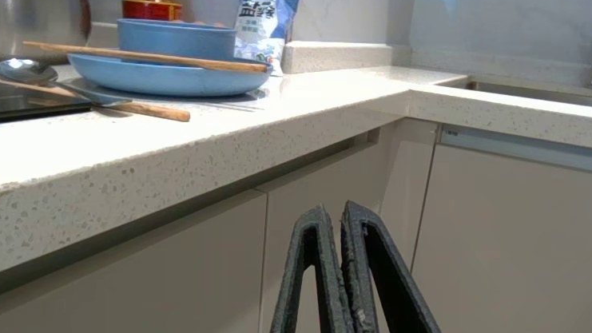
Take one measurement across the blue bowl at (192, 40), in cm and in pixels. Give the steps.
Physical span ~ 11.3 cm
Endpoints: (118, 33), (234, 44)
Span in pixels = sqrt((234 - 118)**2 + (44 - 33)**2) = 117 px
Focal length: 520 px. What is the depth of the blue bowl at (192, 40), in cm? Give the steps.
Depth = focal length * physical span / span in pixels = 520 * 11.3 / 117 = 50.2 cm
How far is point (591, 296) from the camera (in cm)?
74.5
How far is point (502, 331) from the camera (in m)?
0.829
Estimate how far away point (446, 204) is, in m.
0.809
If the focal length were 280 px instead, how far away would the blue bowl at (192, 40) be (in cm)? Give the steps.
Depth = focal length * physical span / span in pixels = 280 * 11.3 / 117 = 27.0 cm
